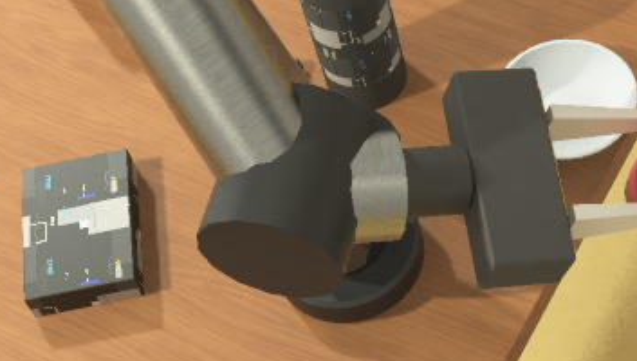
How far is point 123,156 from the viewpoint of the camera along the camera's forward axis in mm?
1520

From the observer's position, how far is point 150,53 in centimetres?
107.5

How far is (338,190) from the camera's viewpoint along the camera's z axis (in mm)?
1086

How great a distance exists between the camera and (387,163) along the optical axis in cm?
110.2

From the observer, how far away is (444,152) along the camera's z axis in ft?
3.715

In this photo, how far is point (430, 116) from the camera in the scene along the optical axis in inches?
59.79

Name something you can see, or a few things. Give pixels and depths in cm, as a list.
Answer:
- box (82, 233): 148.3 cm
